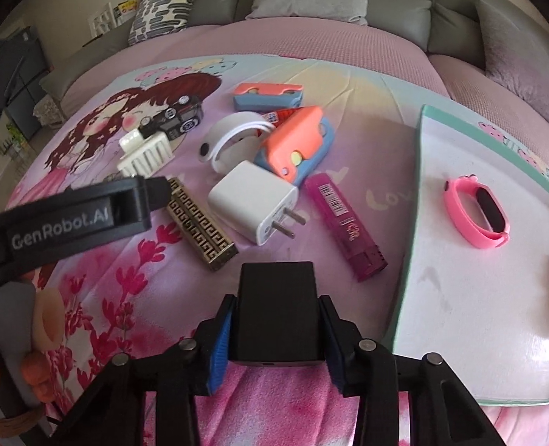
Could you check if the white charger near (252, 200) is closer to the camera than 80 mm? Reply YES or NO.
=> NO.
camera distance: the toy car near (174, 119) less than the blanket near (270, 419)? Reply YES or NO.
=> NO.
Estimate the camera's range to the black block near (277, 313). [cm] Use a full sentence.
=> The z-distance from the camera to the black block near (277, 313) is 10 cm.
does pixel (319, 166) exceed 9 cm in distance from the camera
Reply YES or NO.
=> YES.
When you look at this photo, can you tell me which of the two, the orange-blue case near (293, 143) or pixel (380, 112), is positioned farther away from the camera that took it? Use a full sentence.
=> Between the orange-blue case near (293, 143) and pixel (380, 112), the greater distance from the camera belongs to pixel (380, 112).
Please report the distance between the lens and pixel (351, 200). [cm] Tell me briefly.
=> Along the camera's viewing axis, pixel (351, 200) is 16 cm out.
